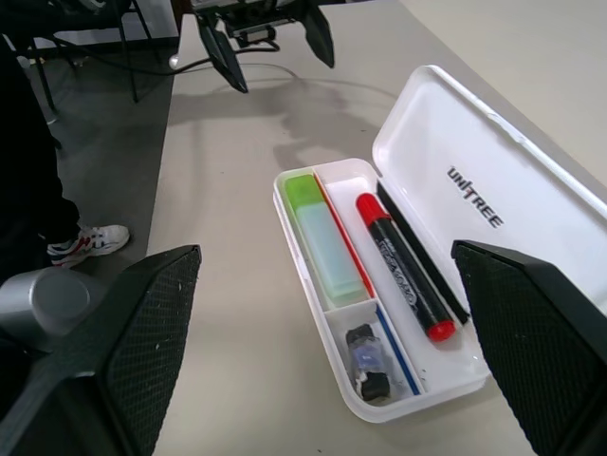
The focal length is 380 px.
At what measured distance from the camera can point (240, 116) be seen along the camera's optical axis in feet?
1.301

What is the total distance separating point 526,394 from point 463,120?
194mm

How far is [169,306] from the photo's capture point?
7.8 cm

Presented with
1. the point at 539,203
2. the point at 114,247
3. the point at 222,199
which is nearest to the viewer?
the point at 539,203

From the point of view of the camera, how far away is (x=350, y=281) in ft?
0.807

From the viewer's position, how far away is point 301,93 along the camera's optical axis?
0.416 meters

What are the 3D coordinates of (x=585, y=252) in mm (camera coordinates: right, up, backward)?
(123, -10, -157)

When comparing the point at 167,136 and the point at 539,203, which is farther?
the point at 167,136

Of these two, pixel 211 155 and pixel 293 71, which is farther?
pixel 293 71

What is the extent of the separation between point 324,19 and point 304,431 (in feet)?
1.006

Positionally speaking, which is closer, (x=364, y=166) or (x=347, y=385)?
(x=347, y=385)

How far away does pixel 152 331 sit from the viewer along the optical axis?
0.227 feet

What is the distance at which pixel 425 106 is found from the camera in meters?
0.261

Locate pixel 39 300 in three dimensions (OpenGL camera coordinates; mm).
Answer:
(-253, -71, -361)

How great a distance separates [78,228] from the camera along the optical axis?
1017mm

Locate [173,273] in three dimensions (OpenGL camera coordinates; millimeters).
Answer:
(-27, -10, -82)

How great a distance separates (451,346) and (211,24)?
0.290 m

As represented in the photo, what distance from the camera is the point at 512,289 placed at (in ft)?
0.248

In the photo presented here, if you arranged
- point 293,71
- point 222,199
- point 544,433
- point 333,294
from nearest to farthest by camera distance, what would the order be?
point 544,433 < point 333,294 < point 222,199 < point 293,71

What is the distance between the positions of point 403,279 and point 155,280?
194 millimetres

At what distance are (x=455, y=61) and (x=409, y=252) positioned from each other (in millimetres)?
364

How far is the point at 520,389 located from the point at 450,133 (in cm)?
19.8

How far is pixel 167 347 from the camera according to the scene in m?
0.077
